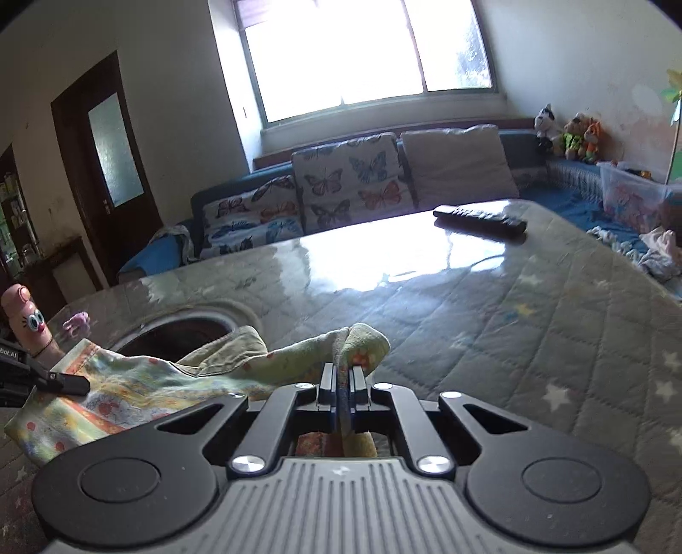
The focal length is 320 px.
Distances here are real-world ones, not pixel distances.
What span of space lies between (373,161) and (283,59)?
5.010 ft

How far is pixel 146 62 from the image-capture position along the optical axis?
146.0 cm

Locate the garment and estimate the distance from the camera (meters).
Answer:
(128, 392), 0.187 meters

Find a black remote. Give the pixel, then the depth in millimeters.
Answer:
(480, 220), 450 millimeters

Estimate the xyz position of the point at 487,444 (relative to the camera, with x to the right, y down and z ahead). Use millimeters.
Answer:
(33, 34, 60)

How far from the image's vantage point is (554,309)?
0.842ft

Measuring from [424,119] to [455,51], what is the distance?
795 mm

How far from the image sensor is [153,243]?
159.3 cm

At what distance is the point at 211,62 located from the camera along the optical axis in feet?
5.022

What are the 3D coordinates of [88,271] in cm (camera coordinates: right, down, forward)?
(-233.1, -21.8, 224.1)

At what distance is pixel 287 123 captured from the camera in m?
2.301

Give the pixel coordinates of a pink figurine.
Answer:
(26,320)

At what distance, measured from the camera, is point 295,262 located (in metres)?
0.495

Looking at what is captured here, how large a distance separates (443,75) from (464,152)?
1254 millimetres

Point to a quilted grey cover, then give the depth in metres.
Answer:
(533, 341), 0.232 metres

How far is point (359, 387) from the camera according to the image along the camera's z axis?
103 mm

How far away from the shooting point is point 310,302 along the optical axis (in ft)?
1.225

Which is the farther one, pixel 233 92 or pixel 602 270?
pixel 233 92

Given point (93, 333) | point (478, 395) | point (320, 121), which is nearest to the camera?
point (478, 395)

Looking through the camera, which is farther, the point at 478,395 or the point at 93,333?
the point at 93,333

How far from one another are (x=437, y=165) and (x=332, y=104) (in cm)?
130.4
